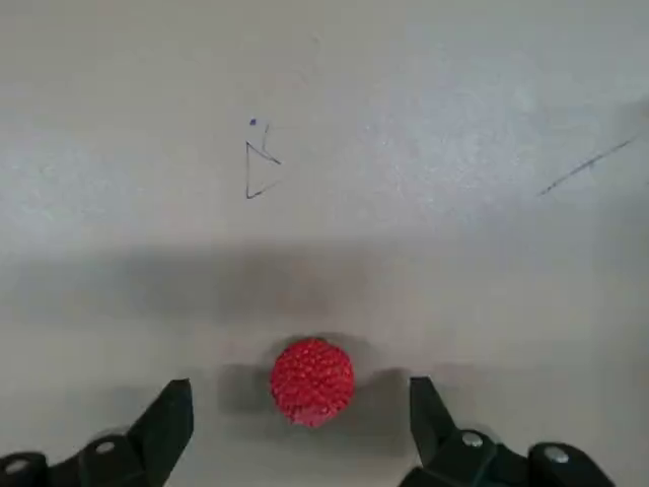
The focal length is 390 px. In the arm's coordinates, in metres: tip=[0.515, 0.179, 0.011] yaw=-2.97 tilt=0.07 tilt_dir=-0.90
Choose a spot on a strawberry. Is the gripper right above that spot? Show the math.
Strawberry: at (312, 380)
Spot straight below the gripper: (304, 382)
Offset right in the picture ≈ 0.004 m
Offset up in the picture ≈ 0.006 m
Picture right, in the arm's axes = (cos(yaw), sin(yaw)) = (cos(-2.97), sin(-2.97)) = (-0.985, -0.171)
Picture up, in the arm's axes = (-sin(yaw), cos(yaw)) = (0.171, -0.985)
Move = offset right × picture right + offset up × picture up = 0.004 × (-0.985, -0.171) + 0.006 × (0.171, -0.985) = (-0.003, -0.007) m
Target = tip + move = (0.515, 0.179) + (-0.003, -0.007) = (0.512, 0.172) m
Length of the move = √((-0.003)² + (-0.007)²) = 0.008 m
Lined up (within 0.02 m)? 0.008 < 0.02, so yes
